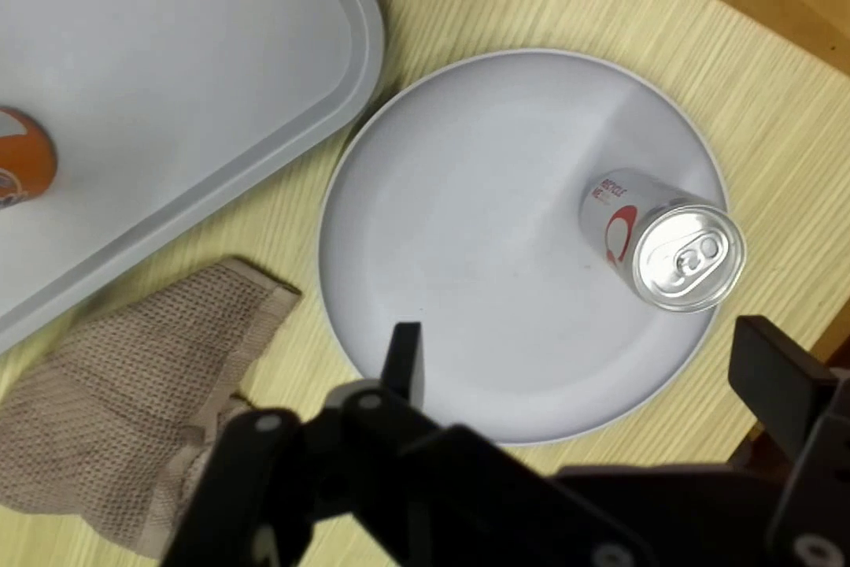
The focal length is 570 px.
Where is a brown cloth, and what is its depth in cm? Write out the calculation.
Position in the image: (98, 435)
Endpoints: (58, 513), (200, 270)
Size in pixels = √((200 - 58)² + (513 - 270)²) = 281 px
Physical size ≈ 18.4 cm
Distance from the camera = focal length · physical size / size in pixels = 570 · 18.4 / 281 = 37.3 cm
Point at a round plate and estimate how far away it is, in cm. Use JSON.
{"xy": [455, 250], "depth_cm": 37.6}
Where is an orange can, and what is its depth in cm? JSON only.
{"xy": [8, 150], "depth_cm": 31.0}
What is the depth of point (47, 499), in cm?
36.5
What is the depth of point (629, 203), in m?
0.298
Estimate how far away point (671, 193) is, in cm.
28.7
